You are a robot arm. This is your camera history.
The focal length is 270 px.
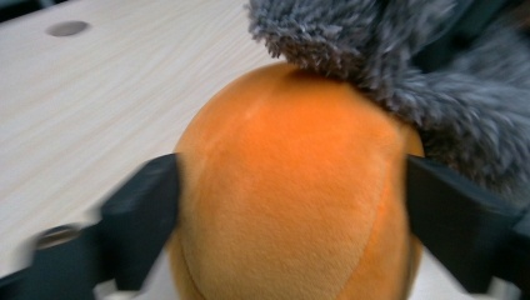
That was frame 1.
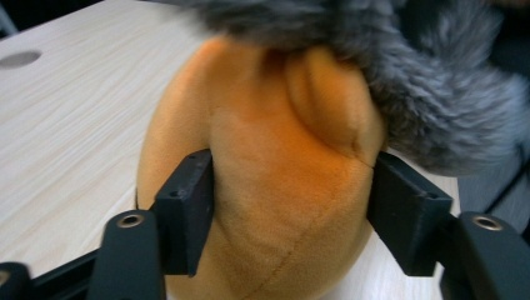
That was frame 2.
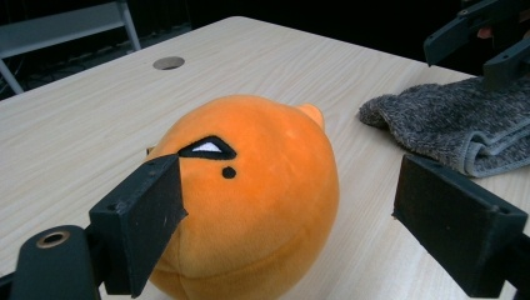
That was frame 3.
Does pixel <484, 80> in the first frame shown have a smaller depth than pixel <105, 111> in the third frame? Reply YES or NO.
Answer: YES
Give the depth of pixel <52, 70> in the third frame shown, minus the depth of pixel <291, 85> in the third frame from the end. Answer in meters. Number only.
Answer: 1.732
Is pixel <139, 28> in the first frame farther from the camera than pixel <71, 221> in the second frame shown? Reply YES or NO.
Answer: YES
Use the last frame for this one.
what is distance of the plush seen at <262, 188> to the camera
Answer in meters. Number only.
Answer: 0.119
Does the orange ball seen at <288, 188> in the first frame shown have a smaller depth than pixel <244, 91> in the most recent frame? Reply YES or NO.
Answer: YES
